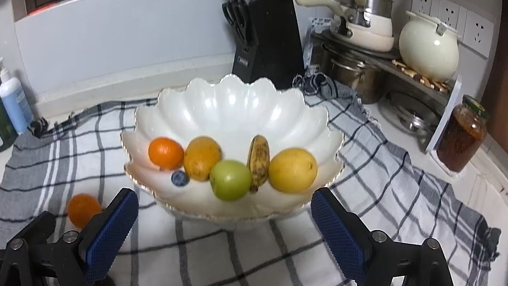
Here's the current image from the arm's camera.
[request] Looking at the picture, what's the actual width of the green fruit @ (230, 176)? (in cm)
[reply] 5
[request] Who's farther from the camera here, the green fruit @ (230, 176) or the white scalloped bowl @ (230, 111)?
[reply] white scalloped bowl
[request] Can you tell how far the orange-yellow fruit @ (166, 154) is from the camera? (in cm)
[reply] 27
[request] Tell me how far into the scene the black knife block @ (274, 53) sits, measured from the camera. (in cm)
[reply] 44
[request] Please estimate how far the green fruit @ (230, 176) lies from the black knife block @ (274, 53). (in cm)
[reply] 30
